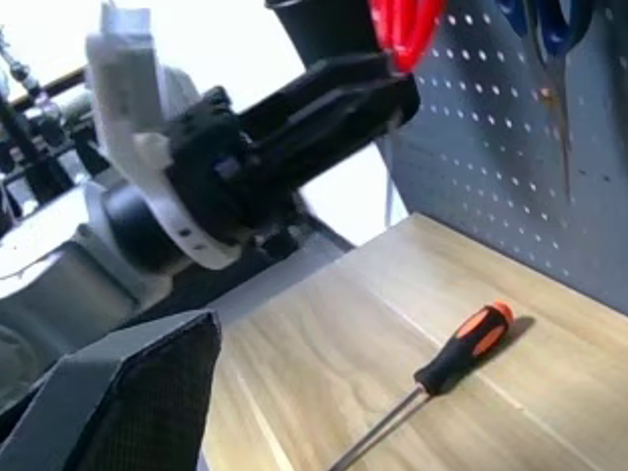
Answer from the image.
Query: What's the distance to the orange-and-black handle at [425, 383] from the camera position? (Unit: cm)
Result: It's about 54 cm away.
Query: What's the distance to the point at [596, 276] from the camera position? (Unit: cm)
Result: It's about 52 cm away.
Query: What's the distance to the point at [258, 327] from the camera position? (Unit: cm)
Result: It's about 78 cm away.
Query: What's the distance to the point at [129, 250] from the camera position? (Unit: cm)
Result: It's about 36 cm away.
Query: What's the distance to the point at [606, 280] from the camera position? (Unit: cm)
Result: It's about 51 cm away.
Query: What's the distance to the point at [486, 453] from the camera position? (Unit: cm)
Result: It's about 46 cm away.
